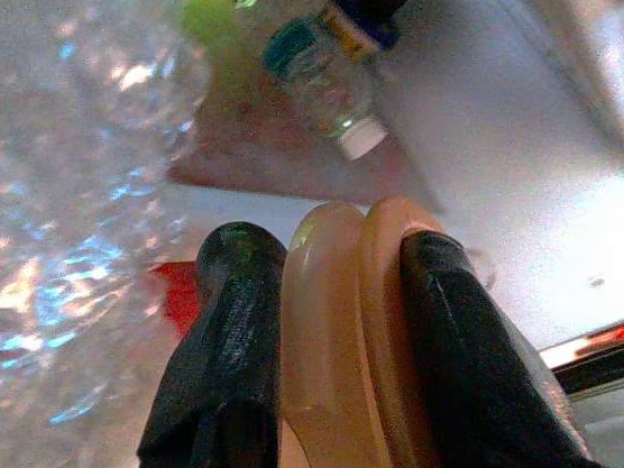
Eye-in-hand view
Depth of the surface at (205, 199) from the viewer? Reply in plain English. The distance between the camera and the surface at (205, 199) comes out to 16.2cm.
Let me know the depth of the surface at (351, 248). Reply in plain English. Judging by eye, the surface at (351, 248) is 8.9cm from the camera.
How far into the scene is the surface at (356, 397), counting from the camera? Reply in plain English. The surface at (356, 397) appears at a camera distance of 6.7cm.
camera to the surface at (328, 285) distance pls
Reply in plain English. The distance between the lens and the surface at (328, 285) is 8.0cm.
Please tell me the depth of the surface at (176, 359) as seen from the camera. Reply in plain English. Seen from the camera, the surface at (176, 359) lies at a depth of 6.4cm.
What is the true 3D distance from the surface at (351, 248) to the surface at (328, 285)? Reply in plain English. The distance of the surface at (351, 248) from the surface at (328, 285) is about 1.2cm.
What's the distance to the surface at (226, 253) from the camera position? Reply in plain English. The surface at (226, 253) appears at a camera distance of 8.5cm.
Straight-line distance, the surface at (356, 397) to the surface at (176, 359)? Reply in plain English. The actual distance between the surface at (356, 397) and the surface at (176, 359) is close to 2.7cm.
